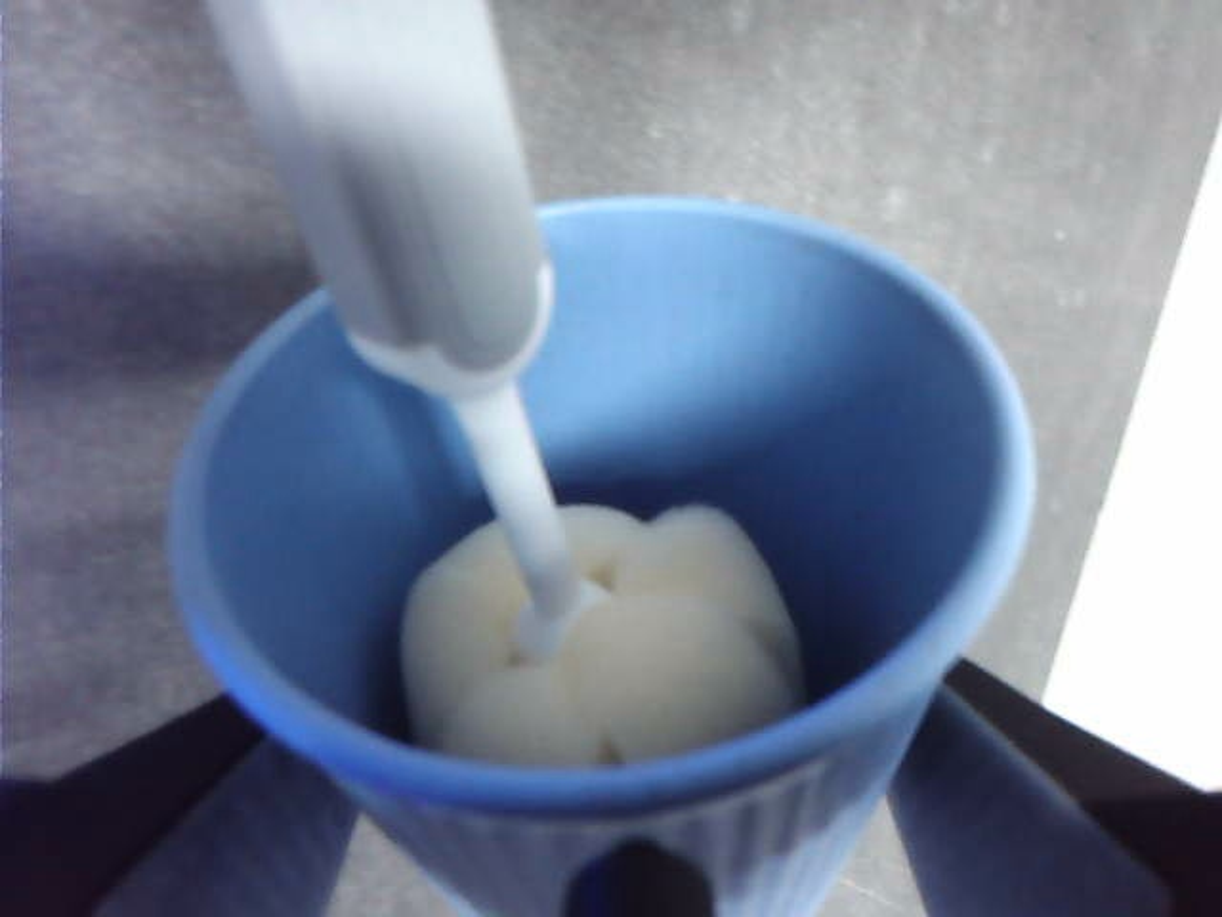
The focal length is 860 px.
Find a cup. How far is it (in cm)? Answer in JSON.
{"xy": [841, 423], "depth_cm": 10.7}
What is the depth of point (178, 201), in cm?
13.5
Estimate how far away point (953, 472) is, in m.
0.086
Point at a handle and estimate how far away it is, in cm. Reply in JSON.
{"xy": [392, 172], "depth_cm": 6.7}
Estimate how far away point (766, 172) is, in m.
0.241
